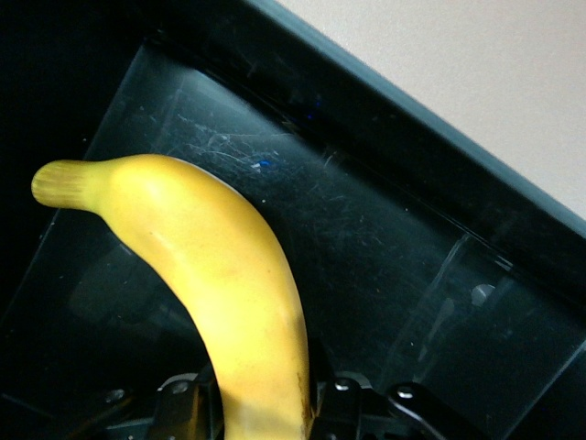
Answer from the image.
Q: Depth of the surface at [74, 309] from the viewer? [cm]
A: 19.3 centimeters
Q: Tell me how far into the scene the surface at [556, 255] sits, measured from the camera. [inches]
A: 5.0 inches
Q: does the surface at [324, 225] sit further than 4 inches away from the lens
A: yes
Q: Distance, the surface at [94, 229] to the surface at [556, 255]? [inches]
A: 8.2 inches
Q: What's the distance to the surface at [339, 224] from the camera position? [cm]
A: 19.0 centimeters
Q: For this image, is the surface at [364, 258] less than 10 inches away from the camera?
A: yes
